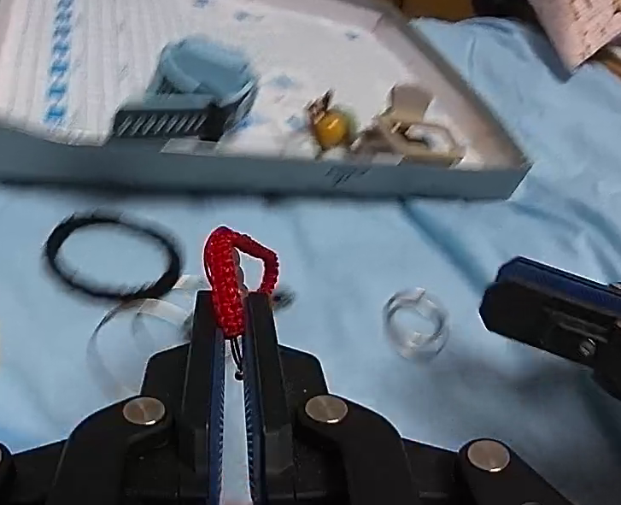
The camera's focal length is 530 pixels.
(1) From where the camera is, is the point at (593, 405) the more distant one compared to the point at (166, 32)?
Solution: no
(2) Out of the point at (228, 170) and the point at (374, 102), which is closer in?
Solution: point at (228, 170)
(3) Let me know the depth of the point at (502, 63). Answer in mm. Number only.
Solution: 480
